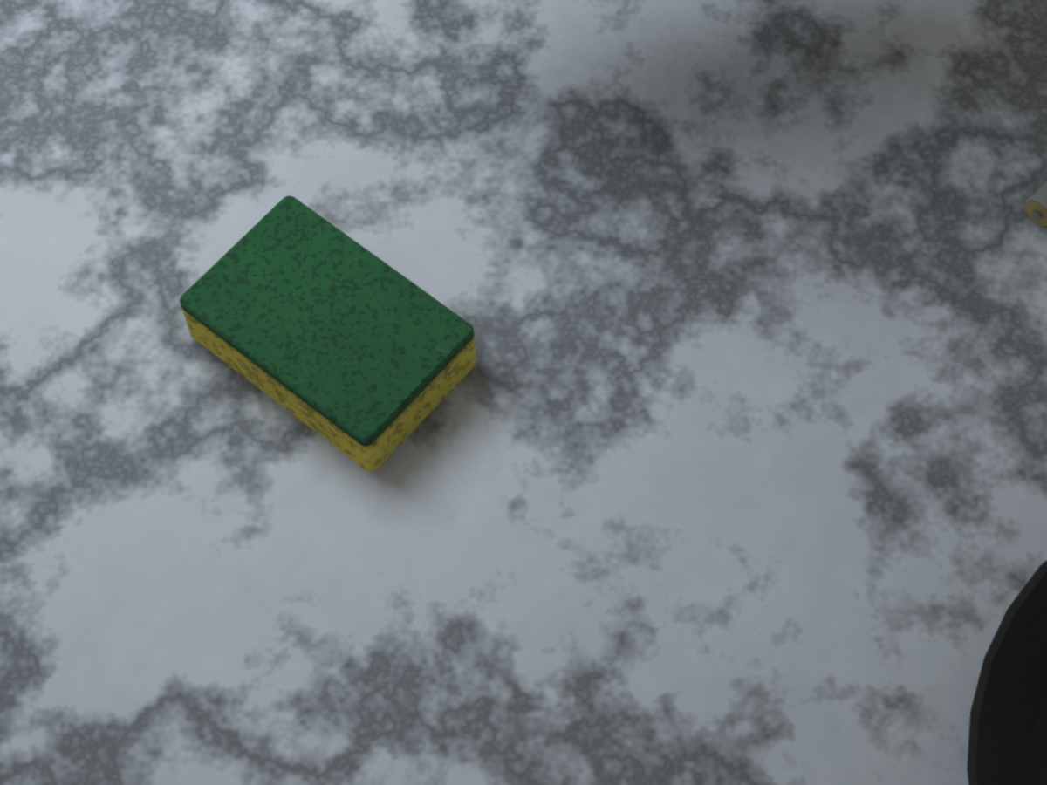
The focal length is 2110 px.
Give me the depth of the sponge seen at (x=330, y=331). Approximately 83.0 cm.
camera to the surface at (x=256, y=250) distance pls That's 84.8 cm.
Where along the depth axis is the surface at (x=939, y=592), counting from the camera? Somewhere near 80.5 cm.
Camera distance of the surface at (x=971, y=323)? Approximately 86.0 cm.
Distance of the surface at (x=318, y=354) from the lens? It's roughly 82.5 cm from the lens.
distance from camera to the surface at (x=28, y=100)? Depth: 92.1 cm.
